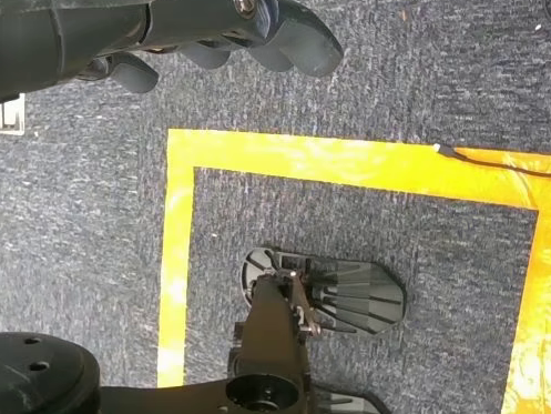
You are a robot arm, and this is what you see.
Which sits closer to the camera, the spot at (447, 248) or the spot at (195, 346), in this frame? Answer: spot at (447, 248)
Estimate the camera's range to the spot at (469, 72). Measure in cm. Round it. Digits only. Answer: 55
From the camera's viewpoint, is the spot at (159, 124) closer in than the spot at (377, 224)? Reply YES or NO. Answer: NO
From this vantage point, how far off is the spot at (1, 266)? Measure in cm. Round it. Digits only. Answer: 104
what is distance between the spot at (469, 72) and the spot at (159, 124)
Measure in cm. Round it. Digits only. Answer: 46
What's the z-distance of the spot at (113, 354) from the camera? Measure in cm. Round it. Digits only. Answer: 89
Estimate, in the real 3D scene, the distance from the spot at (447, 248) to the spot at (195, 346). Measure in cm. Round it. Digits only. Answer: 43
